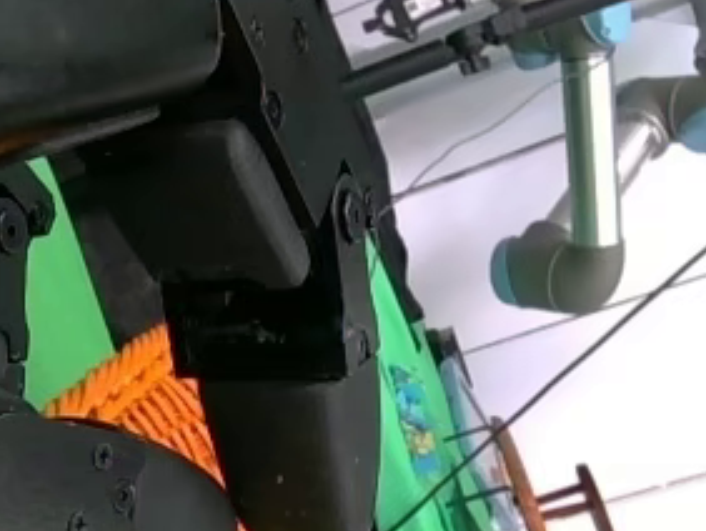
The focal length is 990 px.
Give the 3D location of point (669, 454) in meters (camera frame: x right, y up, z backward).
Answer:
(0.652, -0.395, -2.087)

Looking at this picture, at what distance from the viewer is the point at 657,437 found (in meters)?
2.083

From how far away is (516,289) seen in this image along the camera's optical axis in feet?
5.208

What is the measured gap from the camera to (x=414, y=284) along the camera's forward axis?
2041 mm

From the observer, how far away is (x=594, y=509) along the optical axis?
1.181 meters

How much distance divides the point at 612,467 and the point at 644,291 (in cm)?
37.7

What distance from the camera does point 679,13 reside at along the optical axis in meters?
1.757

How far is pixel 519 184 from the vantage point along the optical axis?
6.498 ft

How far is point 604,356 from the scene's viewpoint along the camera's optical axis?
2062 millimetres

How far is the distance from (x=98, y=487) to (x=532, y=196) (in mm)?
1895

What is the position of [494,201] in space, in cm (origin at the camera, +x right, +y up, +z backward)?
(27.3, 12.2, -199.2)

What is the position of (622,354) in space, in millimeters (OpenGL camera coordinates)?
(542, -184, -2058)

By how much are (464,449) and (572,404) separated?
72.2 centimetres

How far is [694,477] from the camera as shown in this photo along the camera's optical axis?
83.15 inches

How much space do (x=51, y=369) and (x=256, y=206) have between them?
1.093ft

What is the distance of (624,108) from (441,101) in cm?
36.0

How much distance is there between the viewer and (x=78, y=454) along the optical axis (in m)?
0.133
